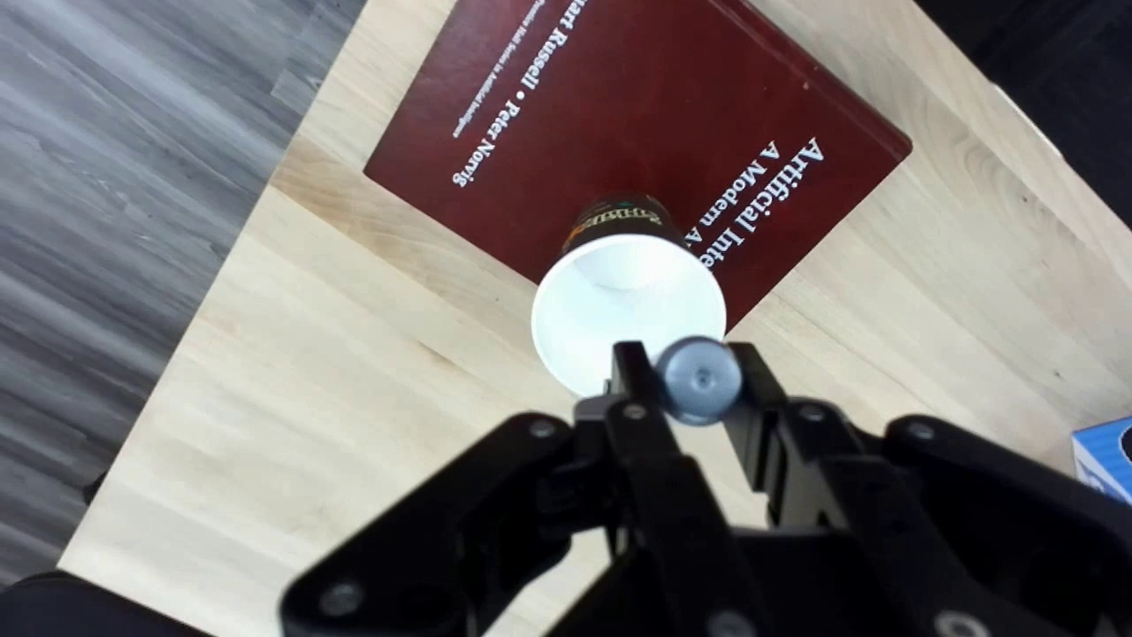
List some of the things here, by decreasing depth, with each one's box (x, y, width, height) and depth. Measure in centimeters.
1. dark red book: [365, 0, 546, 328], 35.5 cm
2. white paper cup: [532, 195, 194, 201], 32.2 cm

